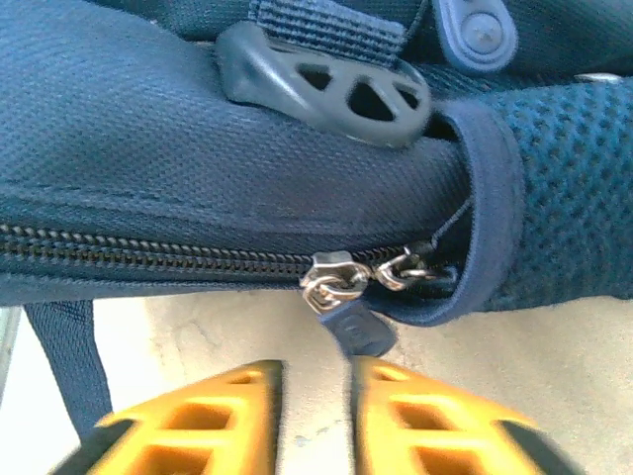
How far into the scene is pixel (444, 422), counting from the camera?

6.8 cm

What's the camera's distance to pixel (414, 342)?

19.8 cm

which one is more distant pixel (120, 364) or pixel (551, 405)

Pixel (120, 364)

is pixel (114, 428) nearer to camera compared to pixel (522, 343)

Yep

